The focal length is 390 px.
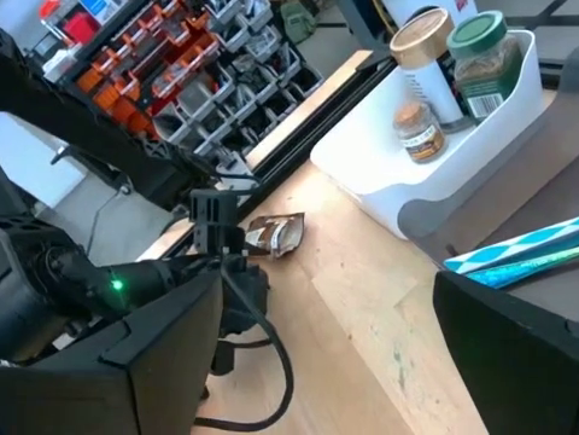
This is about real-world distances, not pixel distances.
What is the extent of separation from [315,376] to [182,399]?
0.282 meters

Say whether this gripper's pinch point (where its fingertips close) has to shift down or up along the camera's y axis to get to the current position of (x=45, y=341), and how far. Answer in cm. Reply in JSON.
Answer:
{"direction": "down", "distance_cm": 5.5}

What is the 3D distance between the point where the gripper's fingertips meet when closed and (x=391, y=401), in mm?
218

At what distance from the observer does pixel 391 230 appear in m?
0.375

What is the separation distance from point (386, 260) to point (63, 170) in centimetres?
532.4

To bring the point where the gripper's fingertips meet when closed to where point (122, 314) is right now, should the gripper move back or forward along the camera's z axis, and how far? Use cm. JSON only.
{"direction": "forward", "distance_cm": 14.3}

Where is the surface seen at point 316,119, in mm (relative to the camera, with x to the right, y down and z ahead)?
(44, -159, 631)

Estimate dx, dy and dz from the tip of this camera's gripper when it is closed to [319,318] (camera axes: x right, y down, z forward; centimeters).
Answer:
(1.8, 7.9, 27.0)

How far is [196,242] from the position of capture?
1.249 feet

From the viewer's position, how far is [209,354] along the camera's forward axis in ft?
0.311

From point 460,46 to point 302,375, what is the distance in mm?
309

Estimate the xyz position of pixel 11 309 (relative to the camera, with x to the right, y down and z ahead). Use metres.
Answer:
(-0.158, 0.052, 0.218)

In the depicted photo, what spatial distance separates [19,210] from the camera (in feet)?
0.852

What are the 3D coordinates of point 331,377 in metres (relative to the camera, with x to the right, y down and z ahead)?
(0.035, 0.135, 0.328)

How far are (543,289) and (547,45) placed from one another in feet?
6.409

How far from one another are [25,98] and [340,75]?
0.510 metres

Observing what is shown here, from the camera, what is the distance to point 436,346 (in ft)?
0.947

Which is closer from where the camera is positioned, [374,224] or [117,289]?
[117,289]

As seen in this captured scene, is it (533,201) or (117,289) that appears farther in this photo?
(533,201)

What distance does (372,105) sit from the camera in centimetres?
42.6

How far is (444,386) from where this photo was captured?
0.267 metres

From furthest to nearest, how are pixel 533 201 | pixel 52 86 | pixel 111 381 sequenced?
1. pixel 52 86
2. pixel 533 201
3. pixel 111 381

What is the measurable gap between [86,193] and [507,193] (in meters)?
5.149

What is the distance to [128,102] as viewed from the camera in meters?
2.071

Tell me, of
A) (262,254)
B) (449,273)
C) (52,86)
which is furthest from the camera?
(262,254)

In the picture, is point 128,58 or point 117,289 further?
point 128,58

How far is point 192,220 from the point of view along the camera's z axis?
14.86 inches
